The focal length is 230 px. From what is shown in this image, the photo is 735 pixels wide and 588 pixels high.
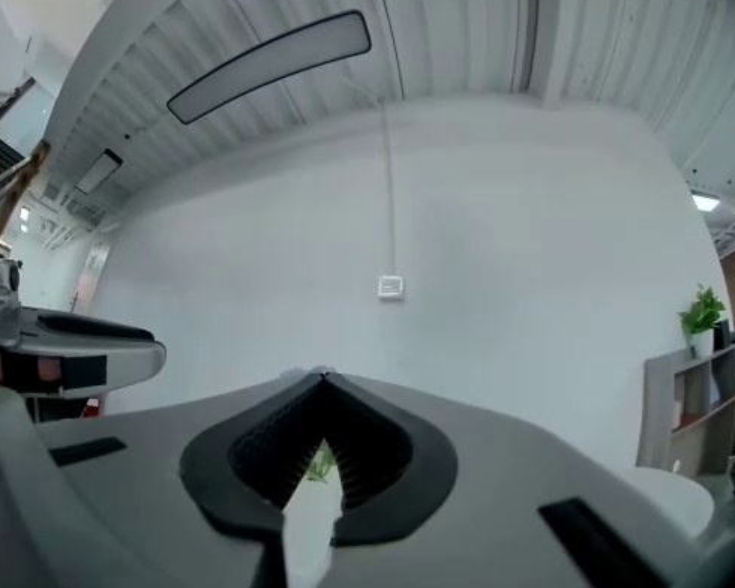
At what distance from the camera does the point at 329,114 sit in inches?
50.36

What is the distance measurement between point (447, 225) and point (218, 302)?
3.763ft

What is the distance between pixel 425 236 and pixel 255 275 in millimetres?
800

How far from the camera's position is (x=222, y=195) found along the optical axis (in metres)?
1.258

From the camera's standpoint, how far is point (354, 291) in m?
0.895

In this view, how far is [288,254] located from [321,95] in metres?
1.129

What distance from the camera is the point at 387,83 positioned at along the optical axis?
3.512ft

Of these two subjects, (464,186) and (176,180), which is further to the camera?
(176,180)

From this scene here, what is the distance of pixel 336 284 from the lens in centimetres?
91.8

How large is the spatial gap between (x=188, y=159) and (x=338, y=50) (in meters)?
1.828

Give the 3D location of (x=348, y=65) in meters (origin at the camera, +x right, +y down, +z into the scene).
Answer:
(-0.050, -1.339, 0.942)

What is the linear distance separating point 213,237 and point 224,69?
95.6 cm

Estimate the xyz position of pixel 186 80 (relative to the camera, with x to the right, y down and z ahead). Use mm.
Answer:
(-1168, -1430, 801)

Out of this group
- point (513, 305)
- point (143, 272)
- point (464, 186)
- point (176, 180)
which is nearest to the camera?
point (513, 305)

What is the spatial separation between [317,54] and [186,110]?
2.775 feet

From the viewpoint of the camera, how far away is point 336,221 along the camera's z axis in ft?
3.301

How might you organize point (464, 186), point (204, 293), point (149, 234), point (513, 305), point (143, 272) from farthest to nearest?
point (149, 234), point (143, 272), point (204, 293), point (464, 186), point (513, 305)

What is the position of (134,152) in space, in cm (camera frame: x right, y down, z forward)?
(-226.3, -135.1, 122.3)

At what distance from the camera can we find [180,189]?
4.736ft

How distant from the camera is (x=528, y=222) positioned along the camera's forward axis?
0.830 metres

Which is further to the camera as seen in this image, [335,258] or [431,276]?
[335,258]

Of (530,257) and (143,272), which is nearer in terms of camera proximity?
(530,257)

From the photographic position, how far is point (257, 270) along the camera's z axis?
1013 mm
